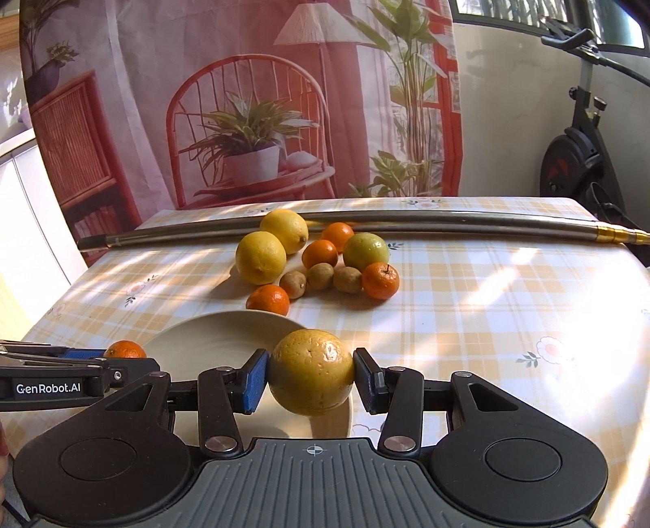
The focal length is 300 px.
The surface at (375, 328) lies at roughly 256 mm from the camera.
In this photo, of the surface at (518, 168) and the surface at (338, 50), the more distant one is the surface at (518, 168).
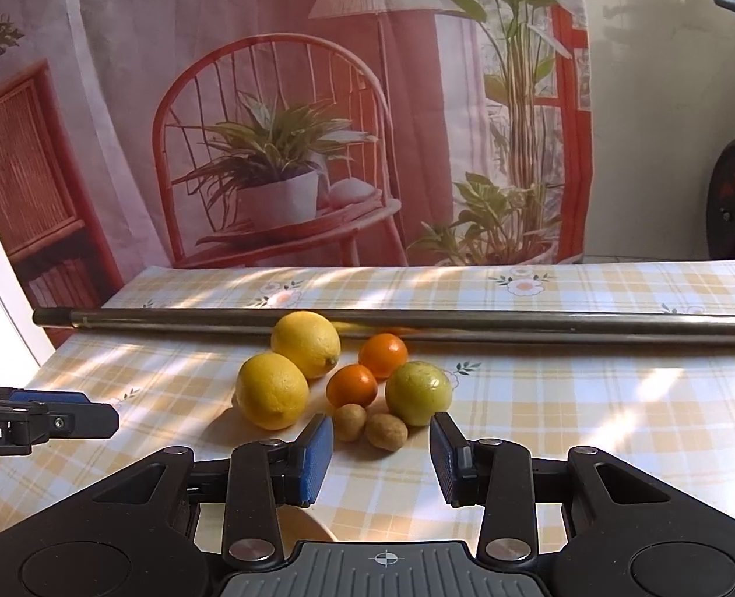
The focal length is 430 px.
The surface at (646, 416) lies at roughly 266 mm from the camera.
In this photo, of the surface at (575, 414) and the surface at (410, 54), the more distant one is the surface at (410, 54).
